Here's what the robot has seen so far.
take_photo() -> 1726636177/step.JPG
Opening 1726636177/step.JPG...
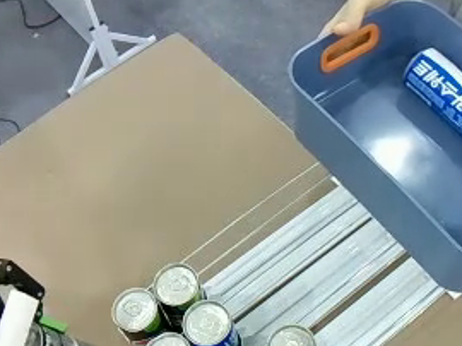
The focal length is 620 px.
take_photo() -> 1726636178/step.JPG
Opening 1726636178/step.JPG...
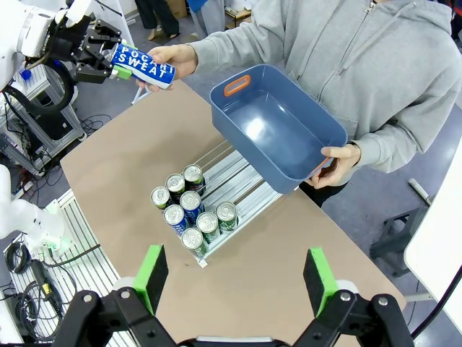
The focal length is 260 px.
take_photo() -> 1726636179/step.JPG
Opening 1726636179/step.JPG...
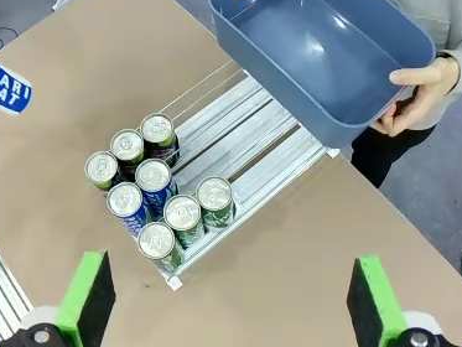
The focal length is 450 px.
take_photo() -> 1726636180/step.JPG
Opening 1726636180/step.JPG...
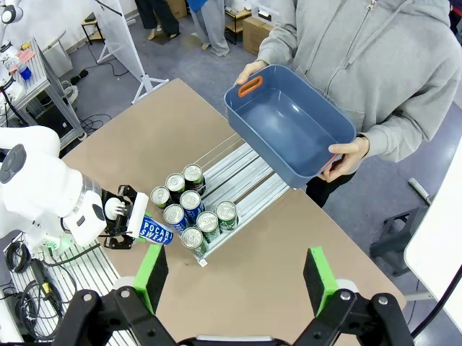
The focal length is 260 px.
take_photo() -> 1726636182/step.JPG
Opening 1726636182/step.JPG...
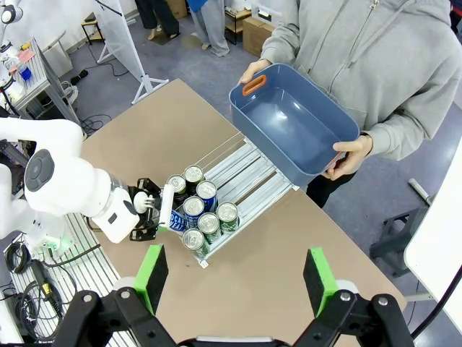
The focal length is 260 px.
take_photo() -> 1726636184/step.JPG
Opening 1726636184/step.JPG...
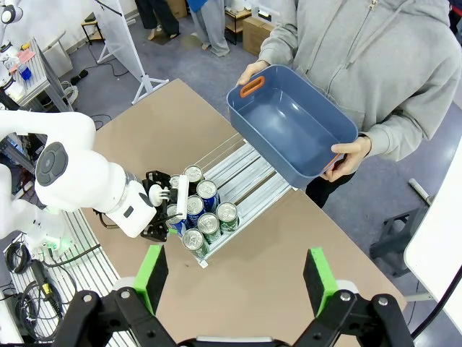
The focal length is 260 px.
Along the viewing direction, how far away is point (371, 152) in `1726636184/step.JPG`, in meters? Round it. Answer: Approximately 0.55m
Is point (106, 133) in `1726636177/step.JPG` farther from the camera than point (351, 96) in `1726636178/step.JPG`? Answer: Yes
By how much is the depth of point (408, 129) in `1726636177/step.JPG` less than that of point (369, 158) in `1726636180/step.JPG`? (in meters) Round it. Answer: 1.18m
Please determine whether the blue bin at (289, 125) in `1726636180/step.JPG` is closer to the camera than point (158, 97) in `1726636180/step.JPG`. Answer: Yes
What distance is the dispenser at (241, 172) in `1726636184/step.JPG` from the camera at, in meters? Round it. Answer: Approximately 0.81m
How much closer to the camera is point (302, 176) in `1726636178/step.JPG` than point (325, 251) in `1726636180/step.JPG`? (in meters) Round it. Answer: 0.12m
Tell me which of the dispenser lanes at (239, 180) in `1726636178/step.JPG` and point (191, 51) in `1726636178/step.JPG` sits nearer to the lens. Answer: Point (191, 51) in `1726636178/step.JPG`
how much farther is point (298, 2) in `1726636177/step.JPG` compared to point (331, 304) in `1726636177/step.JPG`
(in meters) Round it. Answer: Approximately 1.63m
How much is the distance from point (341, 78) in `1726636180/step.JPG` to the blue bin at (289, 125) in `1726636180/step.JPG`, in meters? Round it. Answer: Approximately 0.18m
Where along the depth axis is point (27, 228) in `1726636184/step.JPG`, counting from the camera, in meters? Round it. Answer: Approximately 0.69m
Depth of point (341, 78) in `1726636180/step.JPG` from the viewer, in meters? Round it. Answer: Approximately 0.57m
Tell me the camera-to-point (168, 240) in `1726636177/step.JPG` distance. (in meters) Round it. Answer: Approximately 0.85m
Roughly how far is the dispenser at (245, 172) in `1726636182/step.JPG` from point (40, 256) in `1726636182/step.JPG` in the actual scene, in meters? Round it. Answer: Approximately 0.84m
